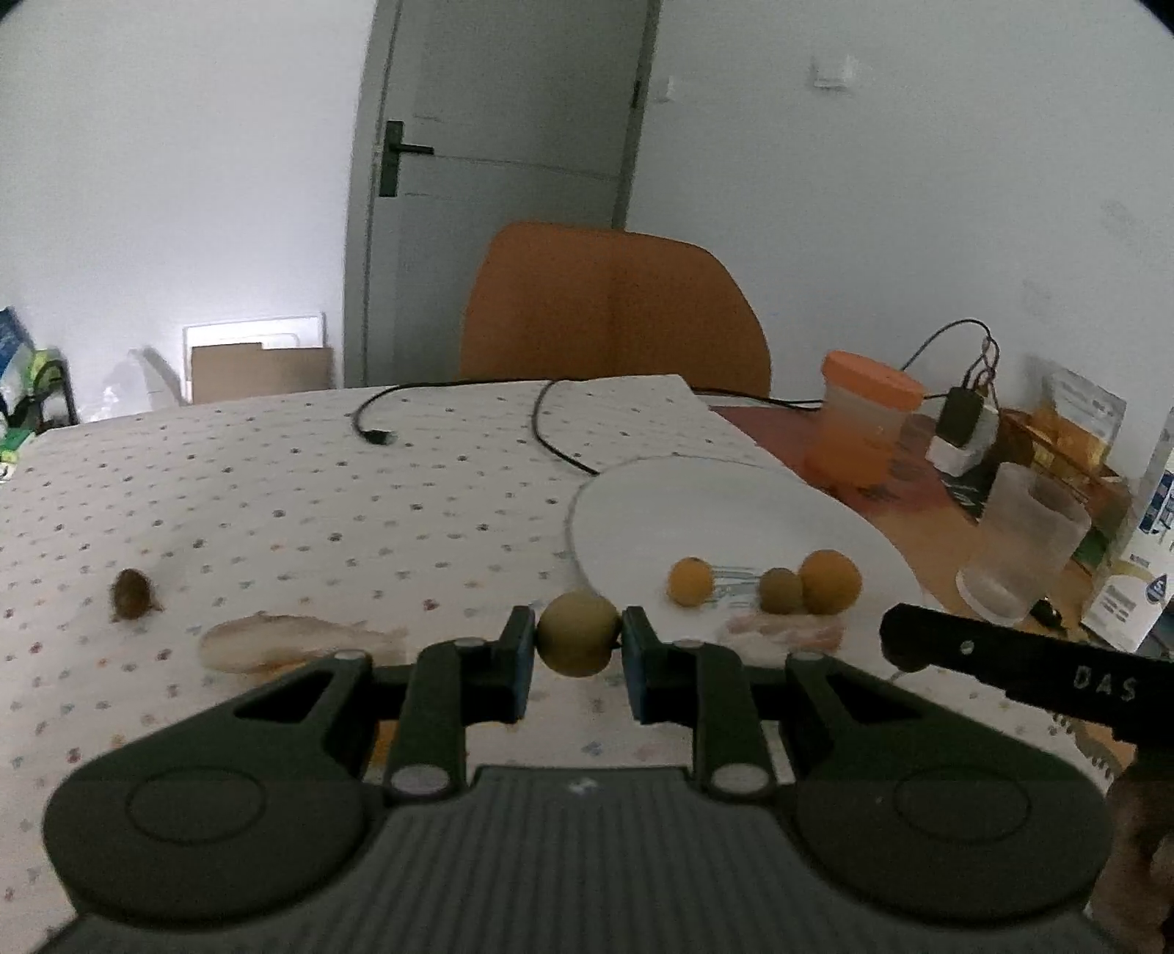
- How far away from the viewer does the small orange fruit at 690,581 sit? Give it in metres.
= 0.273
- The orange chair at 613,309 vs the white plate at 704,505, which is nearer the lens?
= white plate
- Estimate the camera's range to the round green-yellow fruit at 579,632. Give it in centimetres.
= 13.6
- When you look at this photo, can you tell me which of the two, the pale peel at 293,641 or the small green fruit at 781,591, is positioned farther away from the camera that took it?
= small green fruit
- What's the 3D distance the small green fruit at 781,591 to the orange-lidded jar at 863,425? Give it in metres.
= 0.237
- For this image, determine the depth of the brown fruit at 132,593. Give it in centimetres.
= 19.8
